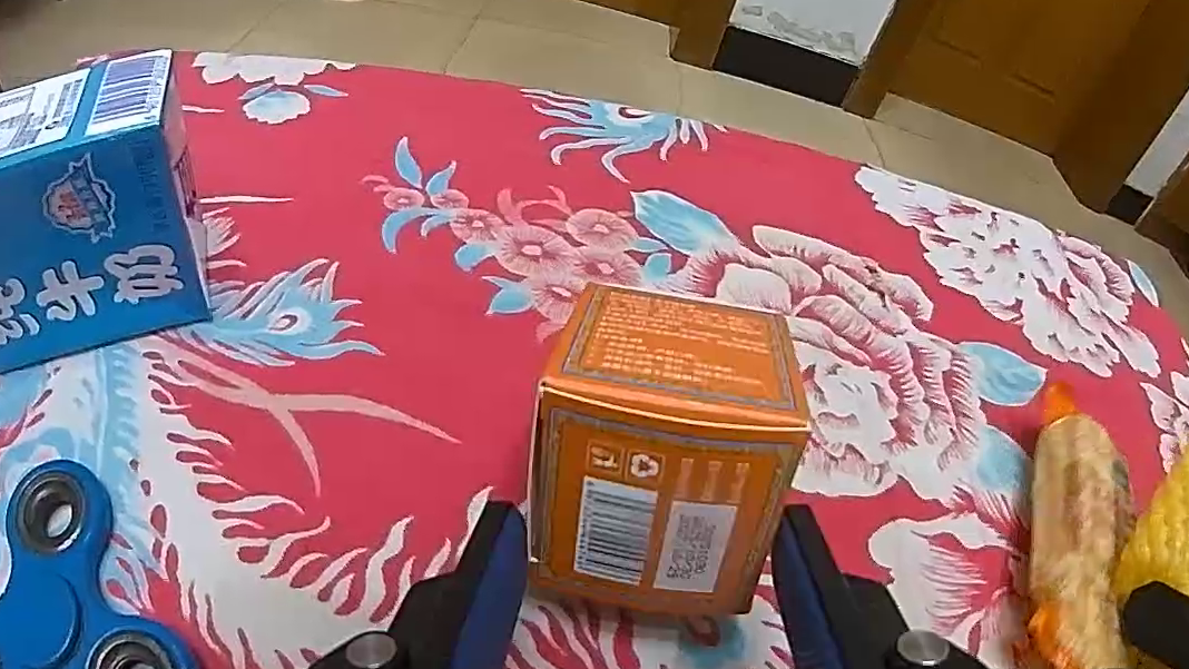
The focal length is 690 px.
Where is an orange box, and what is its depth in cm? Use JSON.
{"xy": [674, 409], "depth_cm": 10.0}
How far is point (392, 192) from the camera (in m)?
0.206
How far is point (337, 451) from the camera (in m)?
0.146
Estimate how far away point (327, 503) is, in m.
0.137
